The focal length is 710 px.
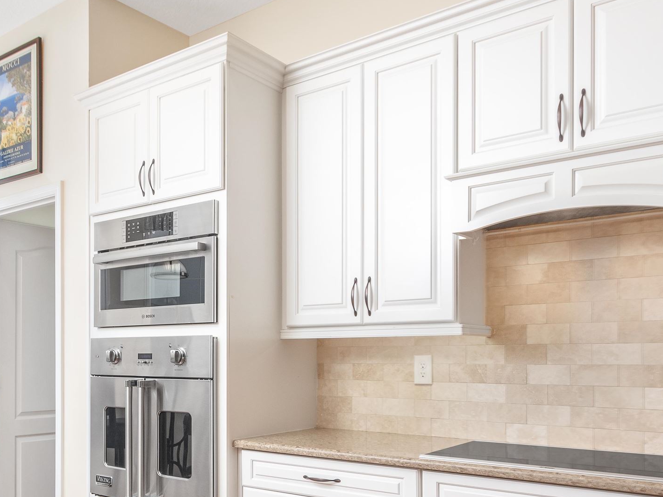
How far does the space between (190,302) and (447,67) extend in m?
1.27

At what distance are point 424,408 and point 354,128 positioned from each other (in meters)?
1.15

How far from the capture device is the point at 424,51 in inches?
107

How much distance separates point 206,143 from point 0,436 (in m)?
2.27

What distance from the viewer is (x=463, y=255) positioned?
2644mm

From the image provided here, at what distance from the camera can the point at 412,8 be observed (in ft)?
10.6

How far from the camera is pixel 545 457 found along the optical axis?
91.6 inches

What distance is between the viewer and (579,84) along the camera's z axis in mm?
2424

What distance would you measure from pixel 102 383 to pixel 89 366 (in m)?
0.16

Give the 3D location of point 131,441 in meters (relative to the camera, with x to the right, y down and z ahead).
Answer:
(-0.85, 0.82, 2.84)

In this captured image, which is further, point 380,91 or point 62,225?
point 62,225

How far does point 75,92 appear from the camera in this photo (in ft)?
11.2

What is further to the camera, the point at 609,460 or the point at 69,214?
the point at 69,214

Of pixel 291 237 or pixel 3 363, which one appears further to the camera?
pixel 3 363

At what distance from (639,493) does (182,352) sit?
1638 mm

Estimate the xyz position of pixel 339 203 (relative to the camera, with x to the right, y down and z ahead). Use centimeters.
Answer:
(2, -17, 288)

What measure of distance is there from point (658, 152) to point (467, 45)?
2.44 feet

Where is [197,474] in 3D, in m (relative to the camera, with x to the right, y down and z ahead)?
(-0.53, 0.90, 2.69)

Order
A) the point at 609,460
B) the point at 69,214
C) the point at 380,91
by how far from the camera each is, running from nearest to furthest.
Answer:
the point at 609,460 < the point at 380,91 < the point at 69,214

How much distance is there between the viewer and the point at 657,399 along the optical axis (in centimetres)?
248

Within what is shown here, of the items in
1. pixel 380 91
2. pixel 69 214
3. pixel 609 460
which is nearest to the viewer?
pixel 609 460

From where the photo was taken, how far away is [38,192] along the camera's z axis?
3.55m

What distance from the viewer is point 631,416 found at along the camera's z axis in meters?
2.51
